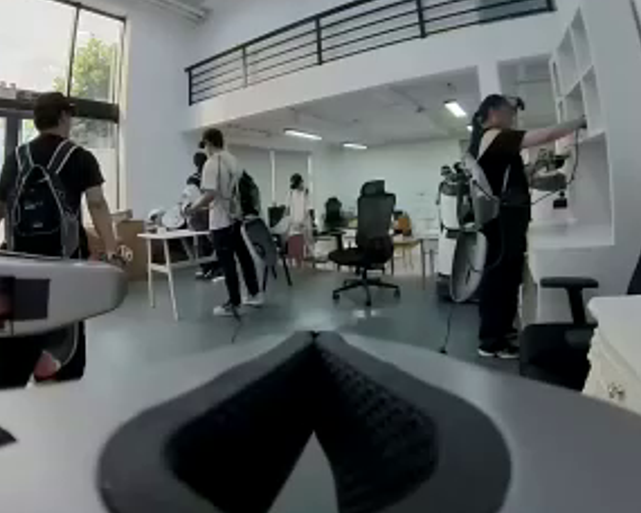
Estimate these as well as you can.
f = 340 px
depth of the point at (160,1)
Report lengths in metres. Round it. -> The point at (160,1) sits about 4.45 m away.
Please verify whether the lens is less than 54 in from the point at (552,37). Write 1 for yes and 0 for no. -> 0
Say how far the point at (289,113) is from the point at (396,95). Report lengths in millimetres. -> Approximately 1683 mm.
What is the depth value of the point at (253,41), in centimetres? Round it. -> Somewhere near 447 cm.
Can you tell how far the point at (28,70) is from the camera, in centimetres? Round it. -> It's roughly 337 cm from the lens.
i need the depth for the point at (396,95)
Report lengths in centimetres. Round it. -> The camera is 391 cm from the point at (396,95).
